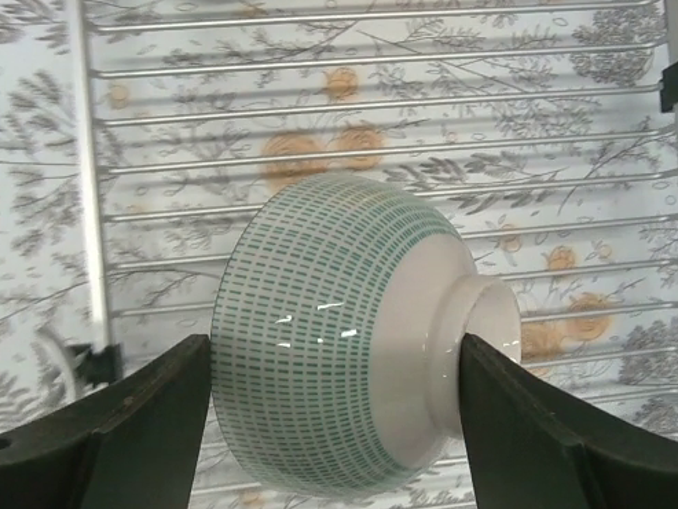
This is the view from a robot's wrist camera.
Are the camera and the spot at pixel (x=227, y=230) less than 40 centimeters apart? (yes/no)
yes
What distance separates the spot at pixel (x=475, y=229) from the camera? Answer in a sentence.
The camera is 32.9 centimeters from the spot at pixel (x=475, y=229).
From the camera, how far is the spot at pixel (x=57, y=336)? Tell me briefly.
Roughly 30.4 centimeters.
